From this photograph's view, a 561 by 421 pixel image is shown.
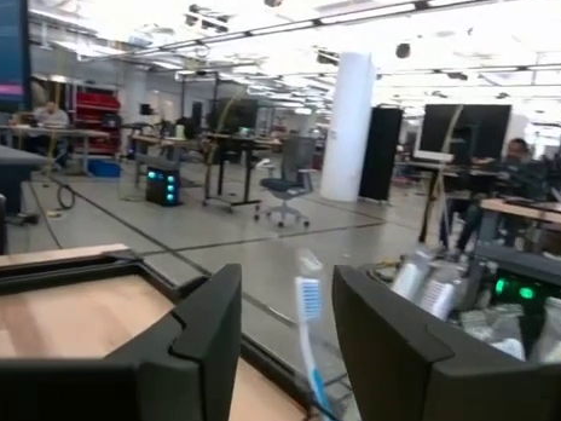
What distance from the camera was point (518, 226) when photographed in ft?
8.97

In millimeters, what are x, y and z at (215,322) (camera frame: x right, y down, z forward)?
(-12, 20, 70)

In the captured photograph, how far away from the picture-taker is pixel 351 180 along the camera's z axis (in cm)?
613.3

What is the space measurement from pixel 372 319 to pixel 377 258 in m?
3.98

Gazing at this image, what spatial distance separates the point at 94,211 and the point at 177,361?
4.58 m

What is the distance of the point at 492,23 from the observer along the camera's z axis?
5251mm

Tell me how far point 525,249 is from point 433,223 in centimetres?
91.2

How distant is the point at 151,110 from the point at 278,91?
6.322 feet

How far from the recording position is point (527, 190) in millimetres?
2822

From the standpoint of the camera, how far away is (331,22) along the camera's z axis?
181.58 inches

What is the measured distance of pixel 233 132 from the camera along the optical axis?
490.5 cm

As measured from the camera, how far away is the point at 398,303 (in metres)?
0.08

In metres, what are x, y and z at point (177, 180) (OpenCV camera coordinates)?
(-1.304, -0.373, 4.863)

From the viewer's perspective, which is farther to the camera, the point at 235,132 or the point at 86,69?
the point at 86,69

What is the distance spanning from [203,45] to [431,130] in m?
3.68

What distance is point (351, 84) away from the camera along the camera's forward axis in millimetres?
5873

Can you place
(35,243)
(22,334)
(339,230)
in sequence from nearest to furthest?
1. (22,334)
2. (35,243)
3. (339,230)

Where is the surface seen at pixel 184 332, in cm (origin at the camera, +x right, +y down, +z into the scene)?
(-1.7, 2.1, 6.6)

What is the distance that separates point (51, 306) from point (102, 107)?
5.94 metres

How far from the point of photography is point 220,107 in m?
4.96

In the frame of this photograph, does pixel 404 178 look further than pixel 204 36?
Yes

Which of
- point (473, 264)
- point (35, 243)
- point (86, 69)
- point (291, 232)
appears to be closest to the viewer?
point (473, 264)

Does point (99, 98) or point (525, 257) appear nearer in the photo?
point (525, 257)
